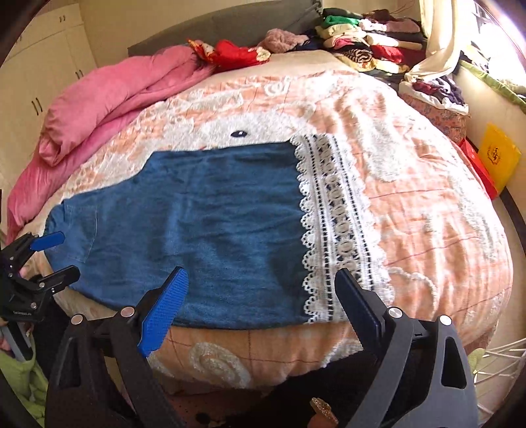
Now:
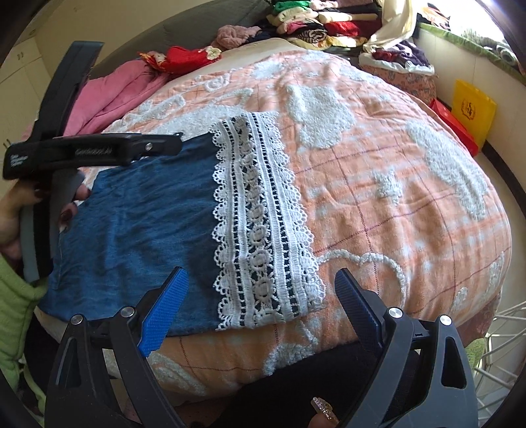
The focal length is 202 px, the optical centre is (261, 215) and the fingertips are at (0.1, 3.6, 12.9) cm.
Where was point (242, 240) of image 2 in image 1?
[331, 249]
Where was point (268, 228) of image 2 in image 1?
[355, 243]
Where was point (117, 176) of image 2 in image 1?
[175, 161]
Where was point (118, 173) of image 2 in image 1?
[177, 158]
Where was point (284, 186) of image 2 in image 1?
[363, 209]
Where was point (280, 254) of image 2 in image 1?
[365, 265]
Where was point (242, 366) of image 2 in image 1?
[305, 358]
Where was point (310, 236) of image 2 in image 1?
[383, 254]
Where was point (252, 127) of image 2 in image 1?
[334, 150]
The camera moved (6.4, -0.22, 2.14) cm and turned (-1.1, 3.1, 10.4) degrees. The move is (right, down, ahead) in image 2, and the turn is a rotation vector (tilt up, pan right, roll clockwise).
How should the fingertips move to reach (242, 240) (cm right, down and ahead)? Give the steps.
Match in image 1: (331, 249)
Lens distortion: small
Without the rotation = (331, 249) rotated by (1.1, -3.1, -10.4) degrees = (323, 233)
Parallax in x = 323 - 242 = 81 px
Pixels from centre = 323 - 261 = 62 px
Depth = (focal length × move right - pixels from centre × move ahead) / parallax = (202 × 6.4 - 62 × 2.14) / 81 = (1292.8 - 132.68) / 81 = 1160.12 / 81 = 14.3 cm
Right of the camera = (x - centre x) × depth / focal length = (242 - 261) × 14.3 / 202 = -1.3 cm
Down from the camera = (y - centre y) × depth / focal length = (240 - 215) × 14.3 / 202 = 1.8 cm
From the fingertips = (right, down, depth) - fingertips = (-1.3, 1.8, 14.3) - (0.1, 3.6, 12.9) = (-1.4, -1.8, 1.4) cm
Would closing now pinch that exact spot? no
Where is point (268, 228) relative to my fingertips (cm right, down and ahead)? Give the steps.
Match in image 1: (355, 243)
Lens distortion: too large to triangulate
Depth by eye ≈ 13.0 cm
Right of the camera = (x - centre x) × depth / focal length = (268 - 261) × 13.0 / 202 = 0.5 cm
Down from the camera = (y - centre y) × depth / focal length = (228 - 215) × 13.0 / 202 = 0.8 cm
From the fingertips = (right, down, depth) - fingertips = (0.5, 0.8, 13.0) - (0.1, 3.6, 12.9) = (0.4, -2.8, 0.1) cm
Would closing now pinch that exact spot? no
